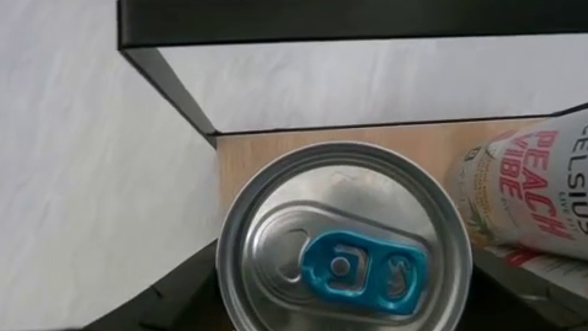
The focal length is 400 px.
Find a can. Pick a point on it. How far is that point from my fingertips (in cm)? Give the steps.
Where the fingertips would meet: at (335, 262), depth ~ 10.9 cm
Can: at (343, 249), depth ~ 8.6 cm
Forward = object depth - fingertip depth = 8.6 - 10.9 = -2.3 cm
Right of the fingertips ~ 0.0 cm
Down from the fingertips ~ -0.7 cm
Distance = sqrt(forward**2 + right**2 + down**2) = sqrt((-2.3)**2 + 0.0**2 + (-0.7)**2) = 2.4 cm
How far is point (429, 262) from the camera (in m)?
0.086
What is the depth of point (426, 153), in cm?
22.1
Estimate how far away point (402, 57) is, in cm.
26.9
